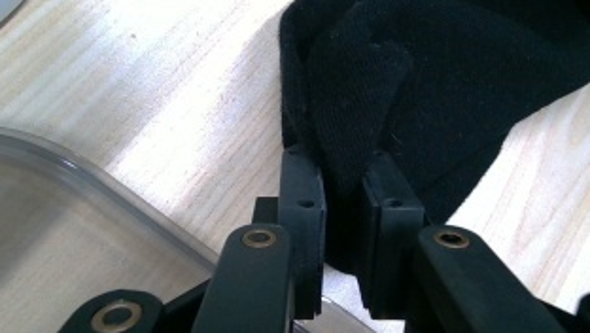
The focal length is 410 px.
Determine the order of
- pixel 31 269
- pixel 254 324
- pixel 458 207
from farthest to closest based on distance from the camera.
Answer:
pixel 458 207, pixel 31 269, pixel 254 324

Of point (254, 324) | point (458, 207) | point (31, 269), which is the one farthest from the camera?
point (458, 207)

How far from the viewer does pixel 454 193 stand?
0.120m

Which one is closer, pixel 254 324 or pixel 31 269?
pixel 254 324

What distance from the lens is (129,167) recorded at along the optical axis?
10.9 centimetres

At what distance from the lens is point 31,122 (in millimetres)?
106

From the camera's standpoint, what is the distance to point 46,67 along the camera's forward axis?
10.9 centimetres

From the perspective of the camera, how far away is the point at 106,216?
10.5cm

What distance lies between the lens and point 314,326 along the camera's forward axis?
11.2 centimetres

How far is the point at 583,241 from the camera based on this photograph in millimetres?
143

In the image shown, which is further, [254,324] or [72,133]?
[72,133]

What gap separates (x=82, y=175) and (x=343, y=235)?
0.220 ft

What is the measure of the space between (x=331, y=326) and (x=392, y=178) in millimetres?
51

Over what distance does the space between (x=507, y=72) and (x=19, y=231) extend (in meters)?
0.142

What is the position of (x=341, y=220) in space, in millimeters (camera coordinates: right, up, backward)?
(11, -12, -94)

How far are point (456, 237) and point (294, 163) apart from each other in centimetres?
3.9

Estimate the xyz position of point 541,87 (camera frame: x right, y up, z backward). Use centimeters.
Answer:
(8.1, 2.6, -13.3)

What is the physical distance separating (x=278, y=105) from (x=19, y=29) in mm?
71

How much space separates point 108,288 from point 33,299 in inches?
0.65

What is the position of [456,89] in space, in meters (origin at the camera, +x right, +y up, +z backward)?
(0.048, 0.023, -0.121)

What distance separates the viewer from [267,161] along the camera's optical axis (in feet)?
0.392

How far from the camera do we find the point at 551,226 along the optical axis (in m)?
0.141
